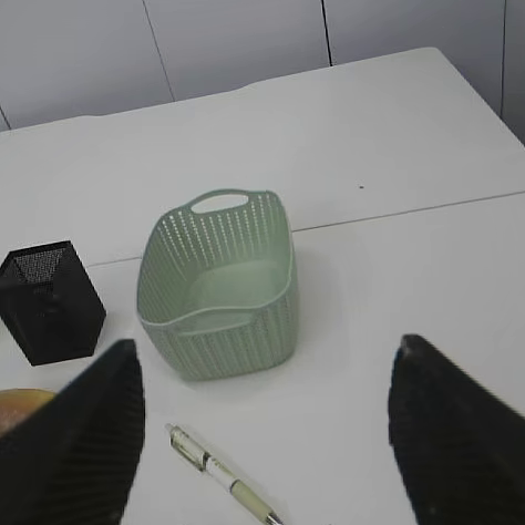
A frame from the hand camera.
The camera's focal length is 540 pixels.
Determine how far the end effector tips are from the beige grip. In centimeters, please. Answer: 34 centimetres.
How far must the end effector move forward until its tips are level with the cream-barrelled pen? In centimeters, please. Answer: 25 centimetres.
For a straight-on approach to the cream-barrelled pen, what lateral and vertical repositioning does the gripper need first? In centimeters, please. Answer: Left by 6 centimetres, then down by 28 centimetres.
